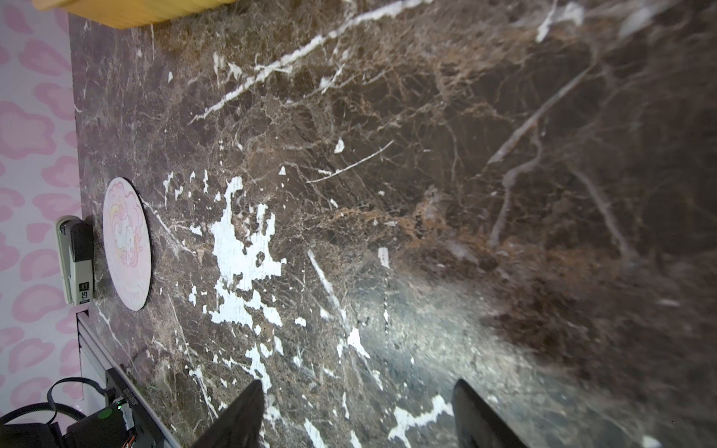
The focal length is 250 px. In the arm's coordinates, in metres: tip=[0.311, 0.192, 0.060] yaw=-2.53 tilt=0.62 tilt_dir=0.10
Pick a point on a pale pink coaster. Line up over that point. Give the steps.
Pale pink coaster: pixel (128, 254)
Spot straight below the gripper: (414, 309)
Offset right in the image ≈ -0.414 m
Offset up in the image ≈ -0.035 m (as if seen from straight overhead; perspective puts the point's pixel above the landing spot)
Image right, in the arm's axes = (cos(yaw), sin(yaw)) = (cos(-2.53), sin(-2.53)) = (-0.819, -0.574)
Image up, in the arm's axes = (-sin(yaw), cos(yaw)) = (0.574, -0.819)
Move = offset right × image right + offset up × image up = -0.414 × (-0.819, -0.574) + (-0.035) × (0.574, -0.819) = (0.319, 0.266) m
New position = tip + move = (0.311, 0.192) + (0.319, 0.266) = (0.630, 0.458) m
Length of the move = √(0.319² + 0.266²) = 0.415 m
Lined up to begin with (within 0.02 m)? 0.415 ≥ 0.02, so no
